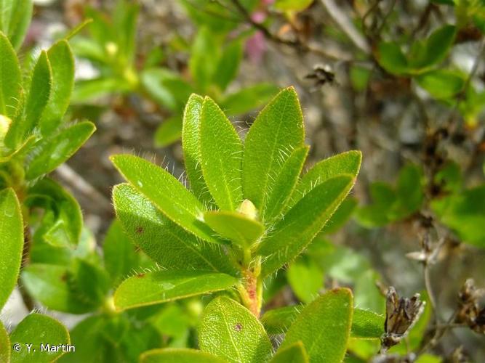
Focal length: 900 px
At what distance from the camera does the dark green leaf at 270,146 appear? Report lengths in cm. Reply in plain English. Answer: That's 15.0 centimeters.
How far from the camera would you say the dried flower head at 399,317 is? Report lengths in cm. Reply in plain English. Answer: It's about 14.8 centimeters away.
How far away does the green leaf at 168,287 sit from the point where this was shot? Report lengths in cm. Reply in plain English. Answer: It's about 14.2 centimeters away.
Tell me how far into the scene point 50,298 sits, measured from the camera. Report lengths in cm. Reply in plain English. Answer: Somewhere near 19.2 centimeters.
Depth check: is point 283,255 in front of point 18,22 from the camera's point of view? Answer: Yes.
